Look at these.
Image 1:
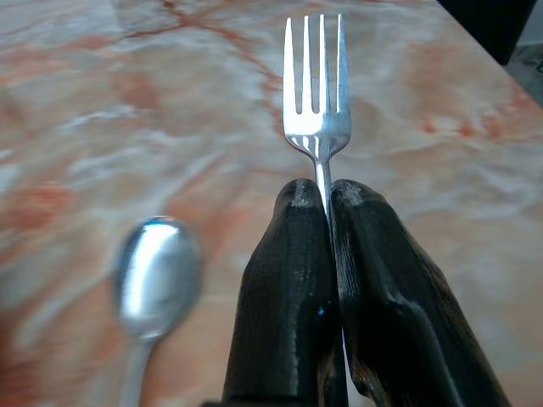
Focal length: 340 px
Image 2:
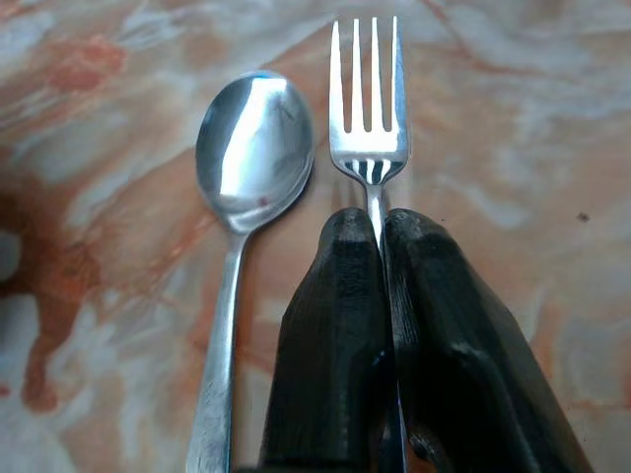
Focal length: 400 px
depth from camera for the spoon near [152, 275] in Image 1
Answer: 14.4 cm
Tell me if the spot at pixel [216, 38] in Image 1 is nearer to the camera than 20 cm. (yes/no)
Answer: no
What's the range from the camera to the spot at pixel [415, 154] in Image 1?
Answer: 21.7 cm
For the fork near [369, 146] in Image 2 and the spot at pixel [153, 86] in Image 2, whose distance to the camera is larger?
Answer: the spot at pixel [153, 86] in Image 2
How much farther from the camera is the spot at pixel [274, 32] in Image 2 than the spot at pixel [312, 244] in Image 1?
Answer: 12.3 cm
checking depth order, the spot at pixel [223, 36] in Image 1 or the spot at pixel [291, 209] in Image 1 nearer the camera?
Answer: the spot at pixel [291, 209] in Image 1
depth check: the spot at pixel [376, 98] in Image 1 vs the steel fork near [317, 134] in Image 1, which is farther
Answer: the spot at pixel [376, 98] in Image 1
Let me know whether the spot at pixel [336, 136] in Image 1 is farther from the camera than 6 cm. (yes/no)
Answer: yes
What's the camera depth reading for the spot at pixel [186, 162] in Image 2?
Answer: 14.0 cm
